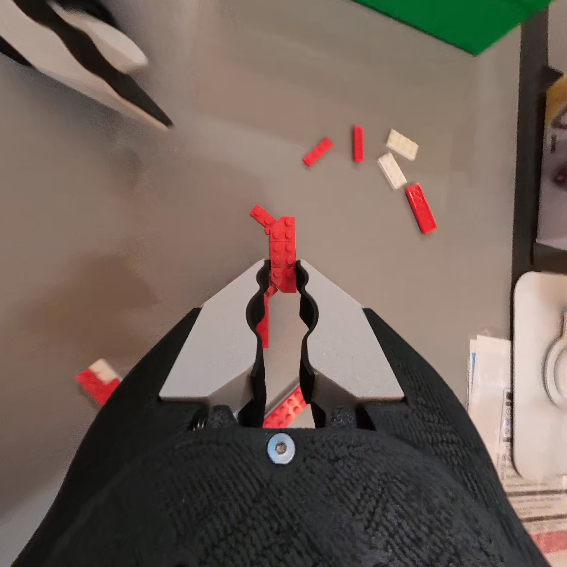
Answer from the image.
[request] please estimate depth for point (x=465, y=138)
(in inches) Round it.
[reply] It's 10 inches away.
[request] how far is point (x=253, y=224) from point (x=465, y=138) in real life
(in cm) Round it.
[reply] That's roughly 25 centimetres.
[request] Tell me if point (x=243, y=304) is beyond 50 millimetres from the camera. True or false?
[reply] true
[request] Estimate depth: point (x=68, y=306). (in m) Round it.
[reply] Close to 0.16 metres.
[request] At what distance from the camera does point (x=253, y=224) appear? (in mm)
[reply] Depth: 194 millimetres.
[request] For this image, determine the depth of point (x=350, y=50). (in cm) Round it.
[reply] I'd say 22 centimetres.
